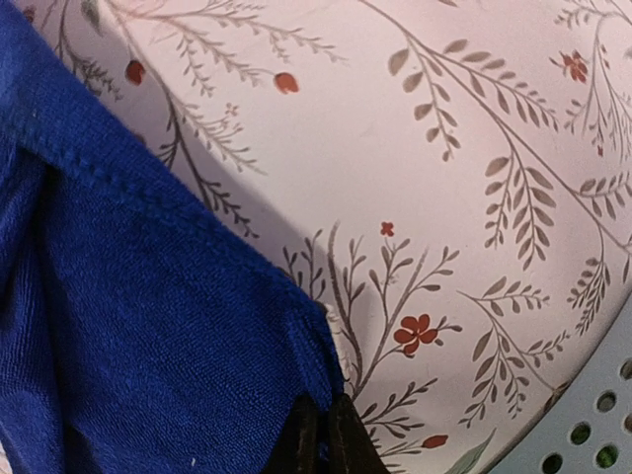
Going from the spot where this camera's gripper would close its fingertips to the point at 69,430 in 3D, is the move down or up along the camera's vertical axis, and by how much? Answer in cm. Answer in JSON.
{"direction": "down", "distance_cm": 1.8}

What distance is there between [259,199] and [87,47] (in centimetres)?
7.4

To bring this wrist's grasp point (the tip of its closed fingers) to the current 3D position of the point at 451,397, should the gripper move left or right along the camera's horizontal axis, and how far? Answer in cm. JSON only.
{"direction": "right", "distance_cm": 4.4}

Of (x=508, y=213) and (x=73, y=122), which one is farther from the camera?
(x=508, y=213)

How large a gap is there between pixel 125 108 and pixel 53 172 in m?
0.028

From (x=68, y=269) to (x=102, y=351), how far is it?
26 millimetres

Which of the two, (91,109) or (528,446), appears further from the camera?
(528,446)

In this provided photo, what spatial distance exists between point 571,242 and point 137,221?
138mm

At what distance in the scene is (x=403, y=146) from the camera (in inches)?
3.43

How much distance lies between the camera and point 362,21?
0.268ft

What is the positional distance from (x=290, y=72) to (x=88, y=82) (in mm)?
61

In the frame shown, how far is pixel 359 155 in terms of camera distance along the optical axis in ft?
0.284

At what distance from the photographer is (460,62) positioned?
0.280ft

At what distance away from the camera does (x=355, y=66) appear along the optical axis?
8.3cm

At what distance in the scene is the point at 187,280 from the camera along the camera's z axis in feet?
0.270

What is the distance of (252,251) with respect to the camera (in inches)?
3.28

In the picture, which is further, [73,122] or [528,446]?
[528,446]

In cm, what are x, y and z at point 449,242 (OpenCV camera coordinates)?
(3.8, 0.2, 9.2)

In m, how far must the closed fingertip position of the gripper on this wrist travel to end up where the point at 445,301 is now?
0.049

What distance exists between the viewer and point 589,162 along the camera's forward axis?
3.66 inches

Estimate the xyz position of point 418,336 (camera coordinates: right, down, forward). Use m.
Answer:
(0.030, 0.030, 0.094)

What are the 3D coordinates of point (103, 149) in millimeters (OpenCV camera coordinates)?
(-54, -21, 71)

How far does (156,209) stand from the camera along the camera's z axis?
0.245 feet

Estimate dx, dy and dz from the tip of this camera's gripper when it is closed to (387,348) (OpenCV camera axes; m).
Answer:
(0.019, -0.019, 0.001)

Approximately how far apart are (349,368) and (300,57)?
0.089 meters
